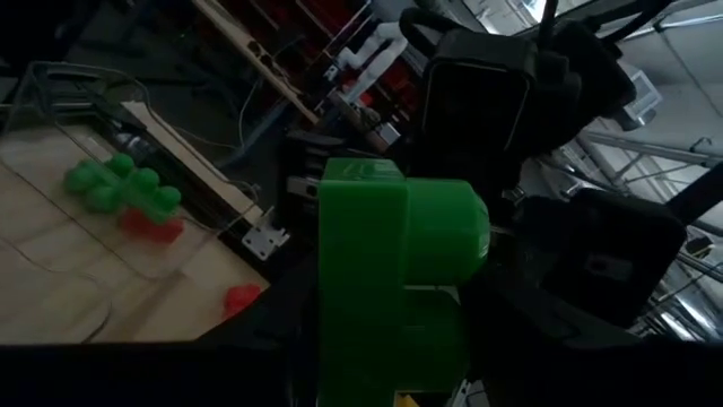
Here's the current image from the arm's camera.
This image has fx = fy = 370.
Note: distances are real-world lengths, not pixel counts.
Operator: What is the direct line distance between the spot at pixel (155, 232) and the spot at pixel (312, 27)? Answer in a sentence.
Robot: It's about 339.2 centimeters.
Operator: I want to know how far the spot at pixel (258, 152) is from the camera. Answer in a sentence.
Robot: That's 295.5 centimeters.
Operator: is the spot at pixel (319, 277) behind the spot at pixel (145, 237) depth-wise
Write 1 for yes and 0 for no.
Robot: 0
